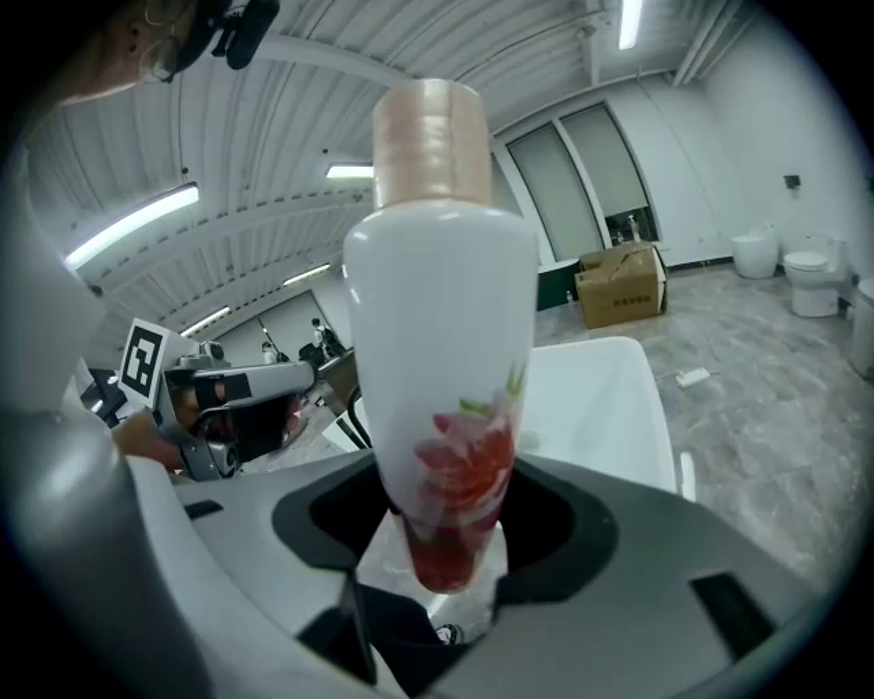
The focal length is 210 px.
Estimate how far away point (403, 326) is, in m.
0.063
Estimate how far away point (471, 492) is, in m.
0.077
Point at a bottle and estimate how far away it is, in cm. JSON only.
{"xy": [441, 268], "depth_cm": 5.9}
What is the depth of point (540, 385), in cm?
97.1
